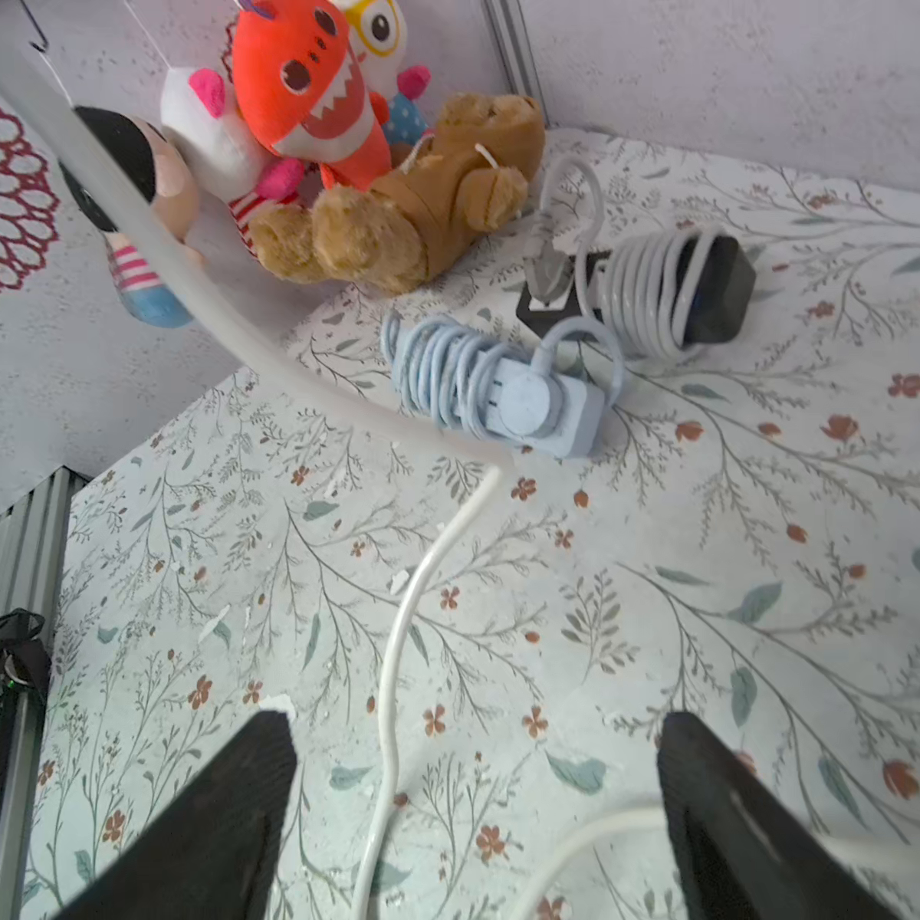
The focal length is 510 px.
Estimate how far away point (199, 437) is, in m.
0.545
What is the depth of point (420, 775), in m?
0.257
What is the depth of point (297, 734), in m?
0.298
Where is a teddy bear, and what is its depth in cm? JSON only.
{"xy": [391, 234], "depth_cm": 43.3}
